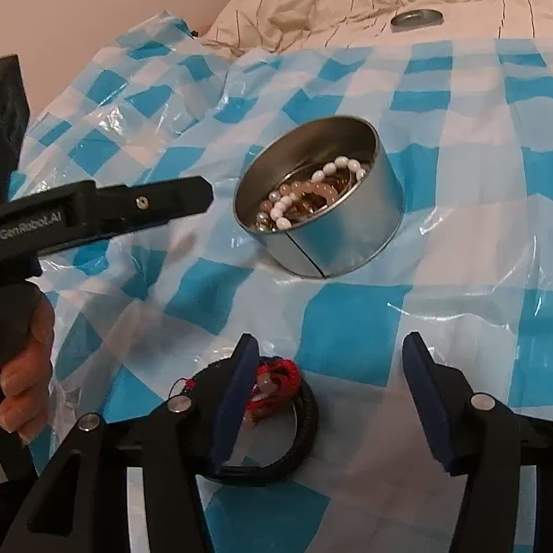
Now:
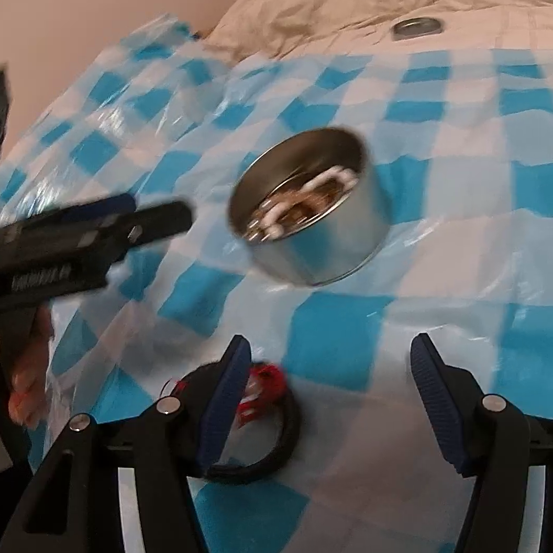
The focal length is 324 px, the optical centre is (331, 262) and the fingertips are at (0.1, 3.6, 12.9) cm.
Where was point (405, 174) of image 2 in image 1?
[415, 162]
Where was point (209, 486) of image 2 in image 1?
[224, 488]
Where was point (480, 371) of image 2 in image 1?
[501, 359]
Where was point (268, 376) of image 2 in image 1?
[283, 373]
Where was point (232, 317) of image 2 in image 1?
[242, 312]
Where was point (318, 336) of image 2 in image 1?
[333, 329]
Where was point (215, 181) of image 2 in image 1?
[219, 175]
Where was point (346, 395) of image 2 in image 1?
[365, 389]
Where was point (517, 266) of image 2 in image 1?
[535, 252]
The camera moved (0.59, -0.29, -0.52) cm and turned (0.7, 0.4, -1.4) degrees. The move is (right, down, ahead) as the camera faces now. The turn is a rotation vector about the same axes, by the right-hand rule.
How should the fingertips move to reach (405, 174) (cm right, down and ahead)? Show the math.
Same point in image 1: (415, 162)
Lens distortion: too large to triangulate
Depth ~ 21.3 cm
Right of the camera ~ 5.1 cm
Down from the camera ~ -6.0 cm
From the fingertips = (right, down, depth) - fingertips = (5.1, -6.0, 21.3) - (0.1, 3.6, 12.9) = (5.0, -9.6, 8.4) cm
If I closed now, would that point be between the fingertips? no
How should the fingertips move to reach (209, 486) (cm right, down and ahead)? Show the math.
Same point in image 1: (224, 488)
Lens distortion: too large to triangulate
Depth ~ 12.4 cm
Right of the camera ~ -6.1 cm
Down from the camera ~ 11.2 cm
From the fingertips = (right, down, depth) - fingertips = (-6.1, 11.2, 12.4) - (0.1, 3.6, 12.9) = (-6.2, 7.6, -0.5) cm
If I closed now, would that point be between the fingertips? no
